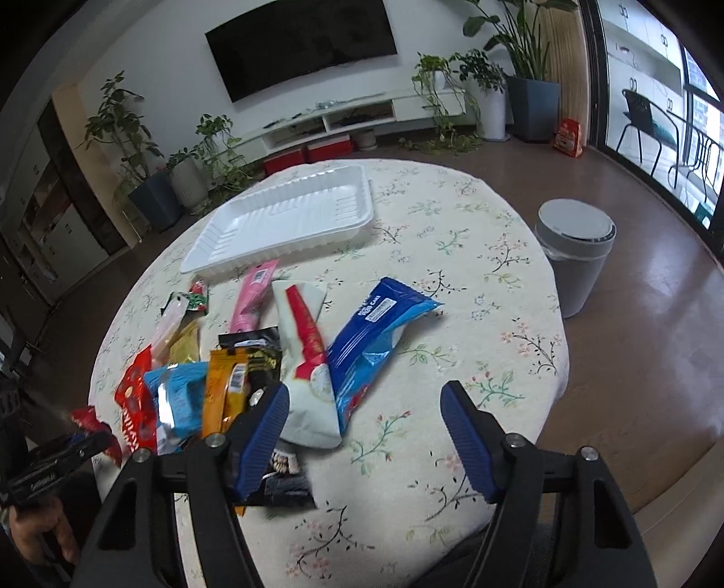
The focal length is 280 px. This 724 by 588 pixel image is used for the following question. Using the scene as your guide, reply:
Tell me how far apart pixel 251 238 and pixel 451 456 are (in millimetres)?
369

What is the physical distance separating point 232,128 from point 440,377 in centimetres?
250.8

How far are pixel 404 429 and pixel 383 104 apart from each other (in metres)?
2.22

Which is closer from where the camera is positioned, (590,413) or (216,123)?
(590,413)

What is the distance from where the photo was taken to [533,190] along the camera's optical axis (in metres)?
1.14

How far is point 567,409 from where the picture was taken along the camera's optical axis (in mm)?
501

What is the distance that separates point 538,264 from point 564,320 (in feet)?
1.94

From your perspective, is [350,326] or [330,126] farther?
[330,126]

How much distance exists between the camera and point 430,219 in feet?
0.98

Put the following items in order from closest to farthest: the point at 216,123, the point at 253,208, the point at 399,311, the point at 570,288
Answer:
the point at 399,311, the point at 253,208, the point at 570,288, the point at 216,123

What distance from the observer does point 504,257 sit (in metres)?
0.23

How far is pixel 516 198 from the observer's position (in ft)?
3.67

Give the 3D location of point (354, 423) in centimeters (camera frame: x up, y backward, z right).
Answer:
(-7.2, -17.2, -0.5)

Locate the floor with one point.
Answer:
(656, 294)

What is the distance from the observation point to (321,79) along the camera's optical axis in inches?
60.82

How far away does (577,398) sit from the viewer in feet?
1.66

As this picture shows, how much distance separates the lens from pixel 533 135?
1.48 metres

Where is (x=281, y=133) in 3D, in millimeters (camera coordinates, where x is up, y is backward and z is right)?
(1454, -1803, -652)
